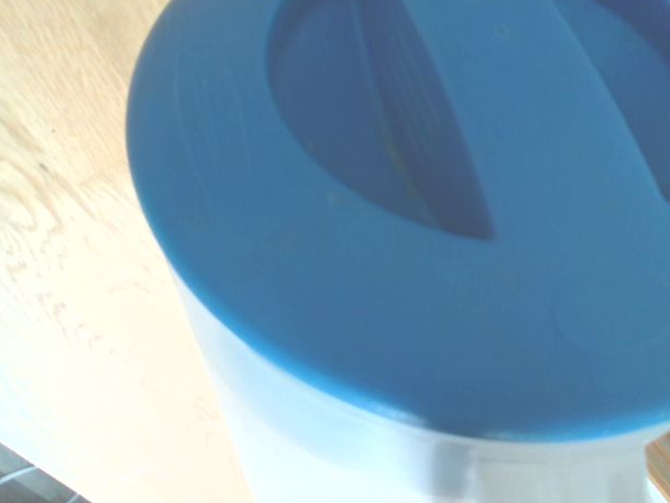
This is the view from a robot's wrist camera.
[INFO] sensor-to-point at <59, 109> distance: 34 centimeters
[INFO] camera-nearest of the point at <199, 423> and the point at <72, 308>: the point at <72, 308>
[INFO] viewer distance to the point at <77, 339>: 44 centimeters
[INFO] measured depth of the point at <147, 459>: 53 centimeters
